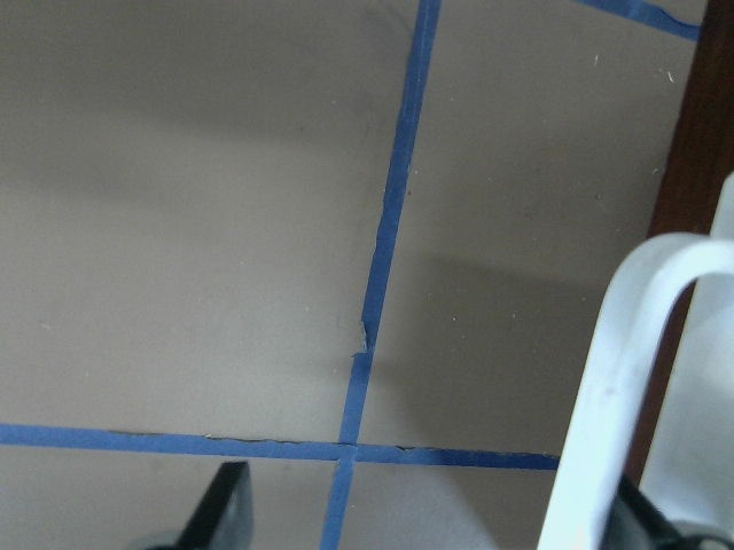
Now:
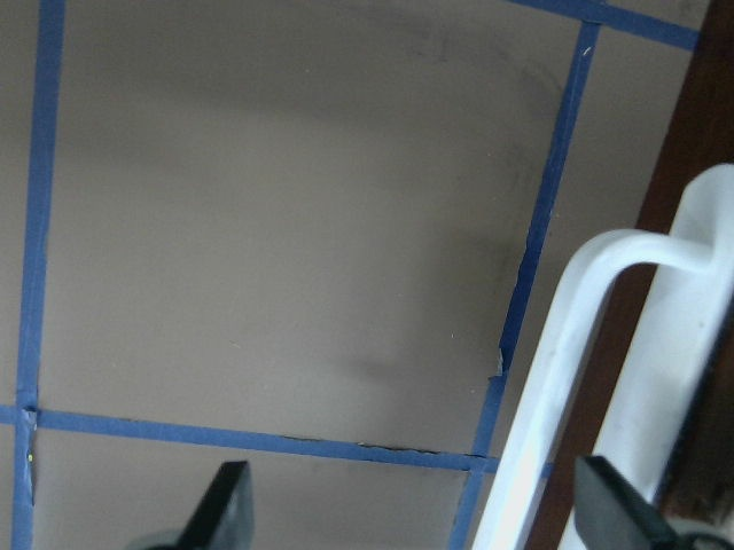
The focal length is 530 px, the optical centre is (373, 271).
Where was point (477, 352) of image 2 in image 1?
[337, 326]
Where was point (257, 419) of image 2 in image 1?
[80, 413]
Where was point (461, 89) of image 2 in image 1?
[296, 28]
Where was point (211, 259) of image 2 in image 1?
[7, 224]
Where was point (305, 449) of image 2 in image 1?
[142, 446]
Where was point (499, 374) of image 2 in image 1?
[363, 350]
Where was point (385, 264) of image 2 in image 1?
[222, 228]
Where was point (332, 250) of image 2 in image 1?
[156, 212]
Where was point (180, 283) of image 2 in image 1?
out of view
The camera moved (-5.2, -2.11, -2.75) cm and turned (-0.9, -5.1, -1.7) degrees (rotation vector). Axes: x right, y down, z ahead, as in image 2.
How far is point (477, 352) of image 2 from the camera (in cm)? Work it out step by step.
Match in image 1: (337, 326)
Lens distortion: small
Without the rotation = (337, 326) rotated by (0.9, 5.1, 1.7) degrees = (383, 317)
Disparity in x = 383 - 477 = -94 px
Pixels from centre = 383 - 373 = 10 px
Depth = (focal length × move right - pixels from centre × move ahead) / disparity = (530 × (-5.2) - 10 × (-2.75)) / (-94) = (-2756 - (-27.5)) / (-94) = -2728.5 / (-94) = 29.0 cm
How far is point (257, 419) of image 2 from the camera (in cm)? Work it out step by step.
Match in image 1: (80, 413)
Lens distortion: small
Without the rotation = (80, 413) rotated by (0.9, 5.1, 1.7) degrees = (136, 391)
Disparity in x = 136 - 257 = -121 px
Pixels from centre = 136 - 373 = -237 px
Depth = (focal length × move right - pixels from centre × move ahead) / disparity = (530 × (-5.2) - (-237) × (-2.75)) / (-121) = (-2756 - 651.75) / (-121) = -3407.75 / (-121) = 28.2 cm
